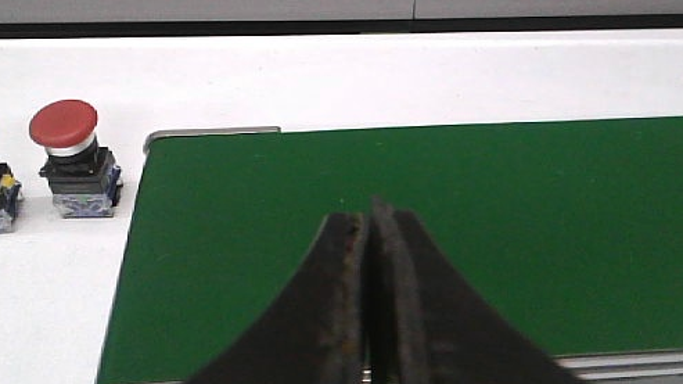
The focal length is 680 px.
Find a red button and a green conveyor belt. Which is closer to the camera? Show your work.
Red button: at (64, 124), depth ≈ 40.5 cm
Green conveyor belt: at (608, 234), depth ≈ 35.7 cm
Depths: 35.7 < 40.5
Answer: green conveyor belt
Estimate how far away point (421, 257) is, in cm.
9.8
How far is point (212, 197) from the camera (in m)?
0.37
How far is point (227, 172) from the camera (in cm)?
38.5
